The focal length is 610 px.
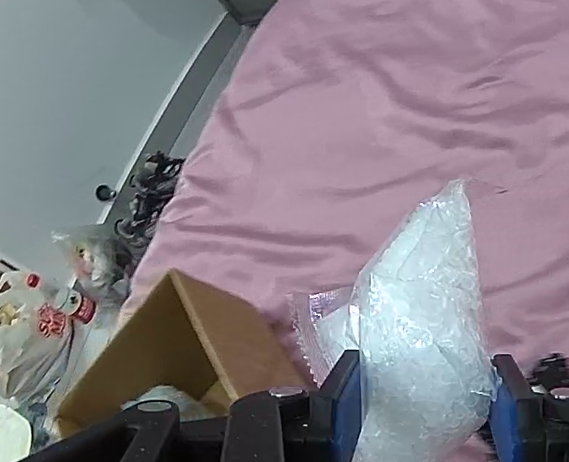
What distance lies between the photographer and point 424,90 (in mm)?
443

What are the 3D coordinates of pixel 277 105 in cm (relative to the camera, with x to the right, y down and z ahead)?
(-0.8, -11.5, 55.4)

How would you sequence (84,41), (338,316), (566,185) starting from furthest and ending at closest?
(84,41)
(566,185)
(338,316)

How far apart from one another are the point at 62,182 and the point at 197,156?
3.204 ft

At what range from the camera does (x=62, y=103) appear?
56.35 inches

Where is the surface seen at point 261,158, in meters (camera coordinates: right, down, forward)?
(-0.021, -0.064, 0.538)

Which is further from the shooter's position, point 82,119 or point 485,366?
point 82,119

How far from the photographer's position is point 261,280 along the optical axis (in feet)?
1.519

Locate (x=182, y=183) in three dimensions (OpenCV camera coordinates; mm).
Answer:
(-104, -46, 607)

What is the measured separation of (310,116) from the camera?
1.692ft

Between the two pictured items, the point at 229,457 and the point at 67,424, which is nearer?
the point at 229,457

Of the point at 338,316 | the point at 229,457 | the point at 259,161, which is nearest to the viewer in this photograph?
the point at 229,457

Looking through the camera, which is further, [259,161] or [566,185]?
[259,161]

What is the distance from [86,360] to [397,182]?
121.6 cm

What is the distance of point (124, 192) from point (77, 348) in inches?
16.11

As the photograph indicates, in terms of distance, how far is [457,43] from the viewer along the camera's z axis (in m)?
0.448

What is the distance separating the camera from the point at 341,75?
1.684 ft

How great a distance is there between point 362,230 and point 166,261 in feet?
0.699

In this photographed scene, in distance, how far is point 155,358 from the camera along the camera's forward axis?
0.415 metres

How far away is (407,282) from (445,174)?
0.901 ft

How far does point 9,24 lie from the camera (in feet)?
4.257

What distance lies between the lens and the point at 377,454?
135mm
